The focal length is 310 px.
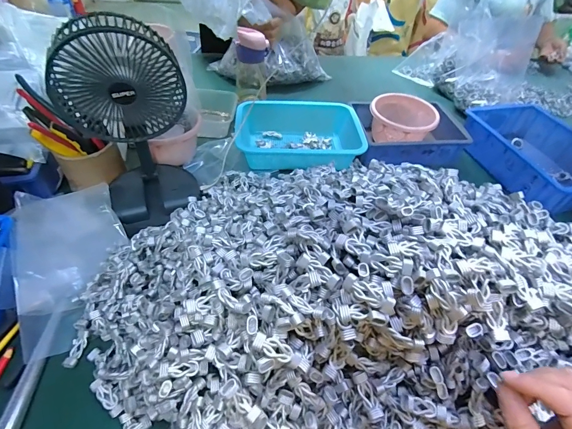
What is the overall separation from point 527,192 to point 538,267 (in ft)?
1.388

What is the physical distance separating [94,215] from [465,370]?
581 millimetres

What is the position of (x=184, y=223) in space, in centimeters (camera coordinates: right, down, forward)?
(-14.1, 1.3, 43.3)

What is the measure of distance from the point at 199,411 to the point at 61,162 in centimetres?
45.3

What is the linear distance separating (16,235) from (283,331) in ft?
1.325

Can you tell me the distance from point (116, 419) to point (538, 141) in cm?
98.3

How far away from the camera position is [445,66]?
0.912 metres

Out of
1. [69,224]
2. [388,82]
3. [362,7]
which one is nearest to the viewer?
[69,224]

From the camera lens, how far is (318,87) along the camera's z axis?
94.5 cm

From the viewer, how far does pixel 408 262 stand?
27.3 cm

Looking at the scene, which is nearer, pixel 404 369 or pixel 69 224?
pixel 404 369

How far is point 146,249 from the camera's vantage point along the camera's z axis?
440 mm

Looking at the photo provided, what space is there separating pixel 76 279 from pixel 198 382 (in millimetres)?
262

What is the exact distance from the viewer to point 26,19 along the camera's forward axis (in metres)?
0.542

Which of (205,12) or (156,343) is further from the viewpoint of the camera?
(156,343)

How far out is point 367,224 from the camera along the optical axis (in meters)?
0.333

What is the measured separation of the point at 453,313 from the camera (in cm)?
27.1

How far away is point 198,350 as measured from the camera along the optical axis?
12.32 inches

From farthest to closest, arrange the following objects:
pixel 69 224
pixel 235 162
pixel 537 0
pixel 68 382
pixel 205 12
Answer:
pixel 537 0 > pixel 235 162 > pixel 69 224 > pixel 68 382 > pixel 205 12

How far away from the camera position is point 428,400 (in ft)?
1.014

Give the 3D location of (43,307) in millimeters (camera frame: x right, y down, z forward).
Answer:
(-318, 121, 409)

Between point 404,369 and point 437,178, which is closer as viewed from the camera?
point 404,369

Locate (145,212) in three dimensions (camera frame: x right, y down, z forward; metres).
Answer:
(-0.241, -0.003, 0.535)
